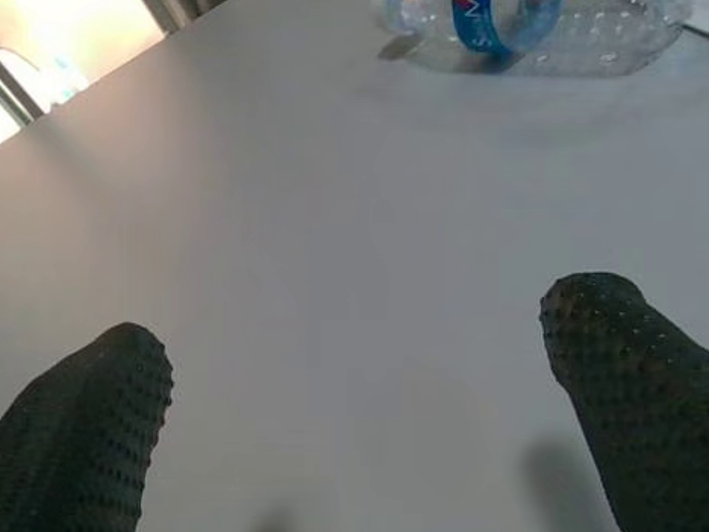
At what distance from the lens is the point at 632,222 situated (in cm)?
19.0

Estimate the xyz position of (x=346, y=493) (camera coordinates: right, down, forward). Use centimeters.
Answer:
(-0.2, 5.9, 15.9)

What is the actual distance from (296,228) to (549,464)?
157 millimetres

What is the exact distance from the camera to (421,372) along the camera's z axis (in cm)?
17.7

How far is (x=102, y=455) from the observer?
69mm

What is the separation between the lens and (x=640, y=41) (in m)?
0.250

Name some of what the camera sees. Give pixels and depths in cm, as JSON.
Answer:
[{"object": "bottle", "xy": [546, 2], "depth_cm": 26.3}]

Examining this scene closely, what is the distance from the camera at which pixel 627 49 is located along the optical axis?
25.0cm

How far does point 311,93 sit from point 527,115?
0.504 feet

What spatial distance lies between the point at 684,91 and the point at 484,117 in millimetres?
74

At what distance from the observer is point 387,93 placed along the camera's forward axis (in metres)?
0.324

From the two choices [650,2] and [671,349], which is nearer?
[671,349]

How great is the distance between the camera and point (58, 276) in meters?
0.346

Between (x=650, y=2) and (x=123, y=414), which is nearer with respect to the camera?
(x=123, y=414)

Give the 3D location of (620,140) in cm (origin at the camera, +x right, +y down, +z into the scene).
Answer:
(9.1, -4.3, 22.1)

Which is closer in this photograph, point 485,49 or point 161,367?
point 161,367

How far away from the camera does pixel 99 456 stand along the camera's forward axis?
0.068m
